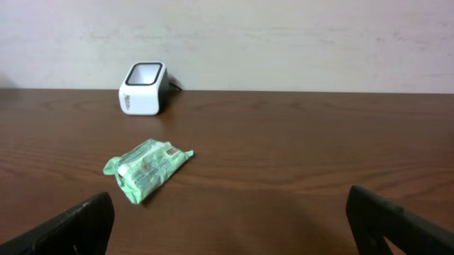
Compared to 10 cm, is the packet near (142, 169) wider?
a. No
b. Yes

a

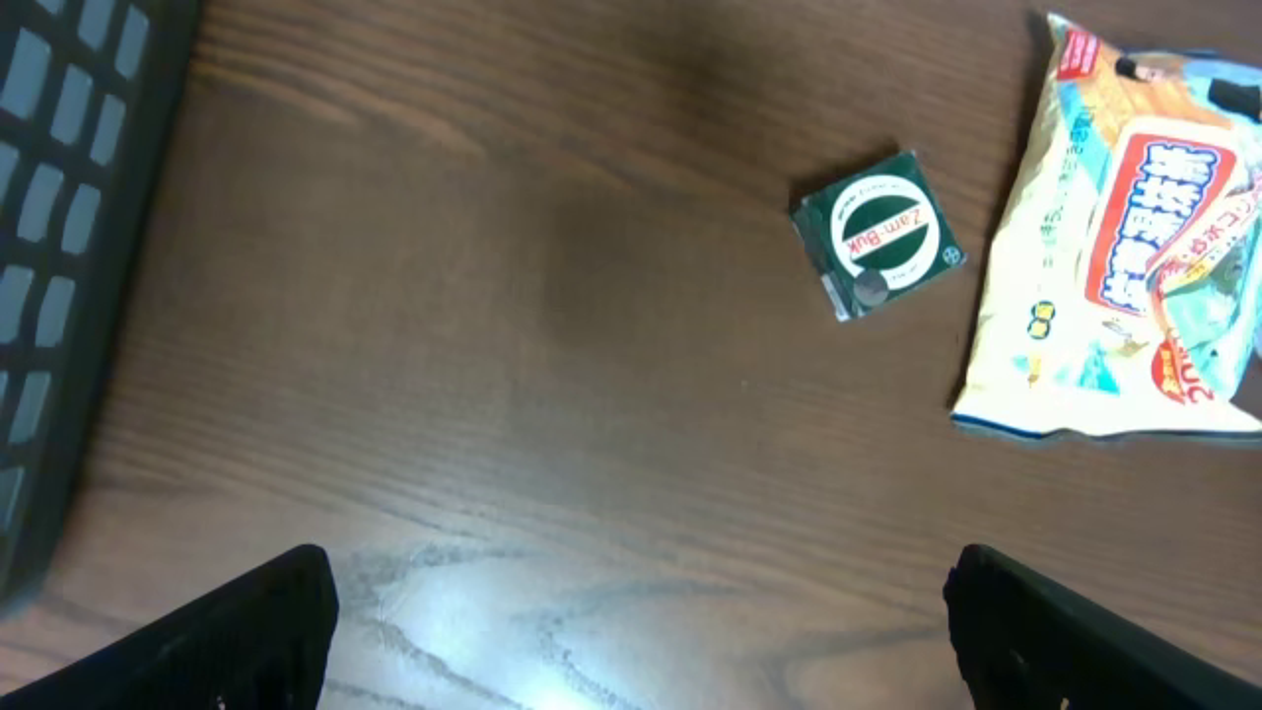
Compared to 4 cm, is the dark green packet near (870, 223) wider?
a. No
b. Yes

b

